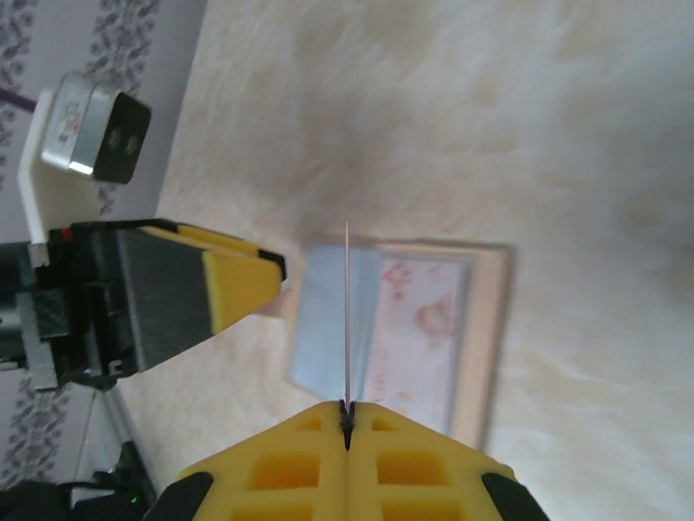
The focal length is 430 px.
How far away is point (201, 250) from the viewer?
0.568 ft

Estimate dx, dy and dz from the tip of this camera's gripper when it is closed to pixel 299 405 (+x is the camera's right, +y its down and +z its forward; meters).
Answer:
(-0.033, 0.061, 0.200)

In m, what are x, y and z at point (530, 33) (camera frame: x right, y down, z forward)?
(0.087, -0.110, 0.200)

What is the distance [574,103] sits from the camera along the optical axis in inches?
7.11

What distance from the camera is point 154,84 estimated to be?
63.3cm

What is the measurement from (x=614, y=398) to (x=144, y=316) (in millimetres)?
183

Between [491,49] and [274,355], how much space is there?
245 mm

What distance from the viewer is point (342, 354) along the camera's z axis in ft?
0.862

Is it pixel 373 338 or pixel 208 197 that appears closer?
pixel 373 338

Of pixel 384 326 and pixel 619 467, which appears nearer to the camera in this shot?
pixel 619 467

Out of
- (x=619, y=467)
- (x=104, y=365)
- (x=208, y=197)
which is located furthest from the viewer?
(x=208, y=197)

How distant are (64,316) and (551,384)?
7.67 inches

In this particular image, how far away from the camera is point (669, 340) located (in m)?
0.145

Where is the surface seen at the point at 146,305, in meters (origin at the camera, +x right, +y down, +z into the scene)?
(-0.081, 0.016, 0.171)

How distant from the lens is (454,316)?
8.16 inches

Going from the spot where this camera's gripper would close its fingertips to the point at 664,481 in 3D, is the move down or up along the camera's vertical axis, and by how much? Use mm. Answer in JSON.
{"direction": "down", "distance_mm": 37}

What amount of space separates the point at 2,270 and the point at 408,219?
0.637ft

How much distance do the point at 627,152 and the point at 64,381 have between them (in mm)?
241

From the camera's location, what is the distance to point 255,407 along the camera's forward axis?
335mm

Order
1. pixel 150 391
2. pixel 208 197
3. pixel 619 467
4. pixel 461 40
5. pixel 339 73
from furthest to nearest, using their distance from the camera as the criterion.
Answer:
pixel 150 391
pixel 208 197
pixel 339 73
pixel 461 40
pixel 619 467

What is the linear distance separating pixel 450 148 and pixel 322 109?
131mm

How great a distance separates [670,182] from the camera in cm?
15.1

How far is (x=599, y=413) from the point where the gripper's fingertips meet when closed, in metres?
0.116

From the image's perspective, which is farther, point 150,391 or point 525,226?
point 150,391

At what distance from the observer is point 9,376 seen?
2.044ft

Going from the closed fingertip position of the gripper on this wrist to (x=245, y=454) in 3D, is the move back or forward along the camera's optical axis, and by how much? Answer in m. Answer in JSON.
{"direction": "back", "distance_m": 0.024}

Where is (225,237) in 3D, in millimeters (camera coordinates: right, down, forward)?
(-68, -15, 236)
